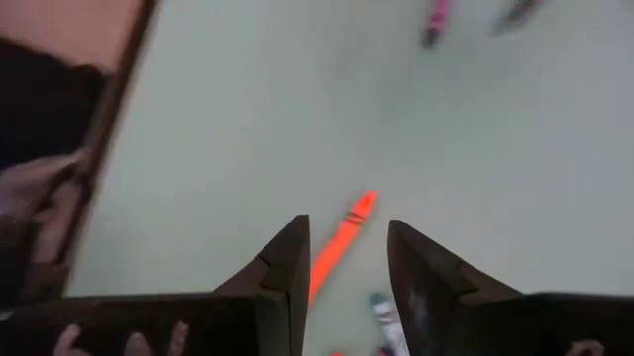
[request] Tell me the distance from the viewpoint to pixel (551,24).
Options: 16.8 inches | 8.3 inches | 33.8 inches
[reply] 8.3 inches
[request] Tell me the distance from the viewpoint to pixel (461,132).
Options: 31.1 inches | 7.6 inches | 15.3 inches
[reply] 7.6 inches
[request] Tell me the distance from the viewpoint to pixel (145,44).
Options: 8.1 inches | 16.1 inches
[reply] 8.1 inches
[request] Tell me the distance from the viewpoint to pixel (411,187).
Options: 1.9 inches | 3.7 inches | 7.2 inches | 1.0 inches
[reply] 7.2 inches
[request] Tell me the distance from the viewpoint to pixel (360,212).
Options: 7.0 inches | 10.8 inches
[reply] 7.0 inches
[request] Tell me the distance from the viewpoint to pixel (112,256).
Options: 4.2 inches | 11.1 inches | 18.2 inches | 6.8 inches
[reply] 6.8 inches
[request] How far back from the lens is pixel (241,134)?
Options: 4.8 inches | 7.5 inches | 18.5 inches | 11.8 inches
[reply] 7.5 inches
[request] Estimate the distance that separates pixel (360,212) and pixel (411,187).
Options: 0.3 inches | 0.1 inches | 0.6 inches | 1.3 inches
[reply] 1.3 inches
